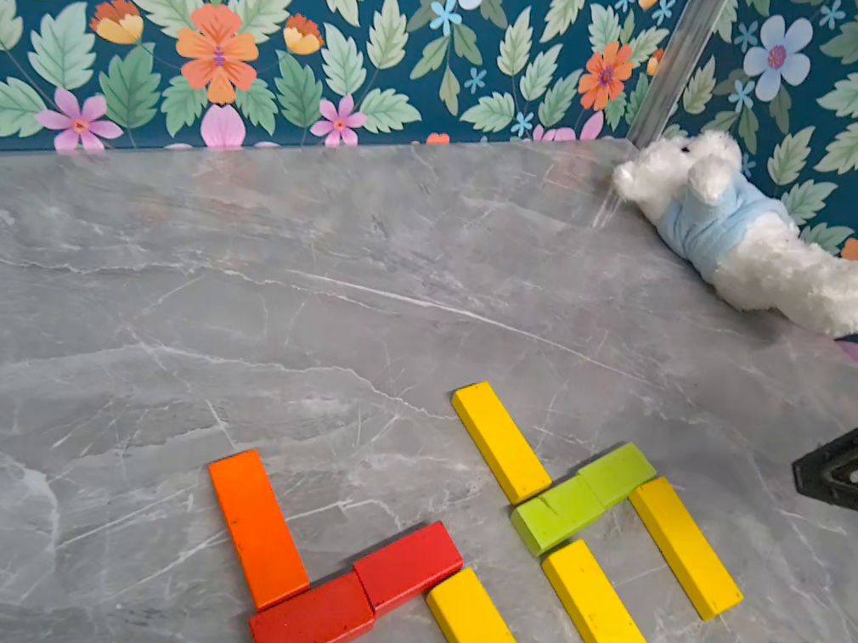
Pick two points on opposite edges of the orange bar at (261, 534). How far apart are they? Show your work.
Physical size ≈ 8.7 cm
Edges: (235, 456), (284, 599)
Size in pixels = √((284 - 235)² + (599 - 456)²) = 151 px
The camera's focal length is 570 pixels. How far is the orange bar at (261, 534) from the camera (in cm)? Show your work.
Depth = focal length · physical size / size in pixels = 570 · 8.7 / 151 = 32.8 cm
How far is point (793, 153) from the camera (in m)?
0.70
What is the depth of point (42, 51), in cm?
46.8
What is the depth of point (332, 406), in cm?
40.5
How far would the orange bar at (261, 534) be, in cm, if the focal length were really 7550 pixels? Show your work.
Depth = focal length · physical size / size in pixels = 7550 · 8.7 / 151 = 435.0 cm
